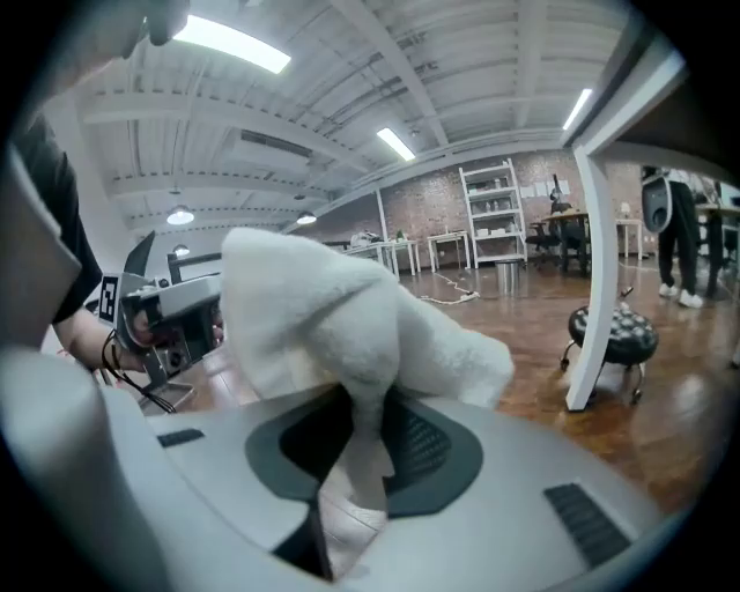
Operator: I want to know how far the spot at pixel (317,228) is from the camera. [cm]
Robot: 612 cm
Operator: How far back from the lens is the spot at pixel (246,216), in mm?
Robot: 4901 mm
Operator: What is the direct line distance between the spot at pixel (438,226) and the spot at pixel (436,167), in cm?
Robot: 145 cm
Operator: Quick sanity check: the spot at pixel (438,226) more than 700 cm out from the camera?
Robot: nope
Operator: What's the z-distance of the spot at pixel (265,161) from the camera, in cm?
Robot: 247 cm
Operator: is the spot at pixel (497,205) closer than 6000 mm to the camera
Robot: yep
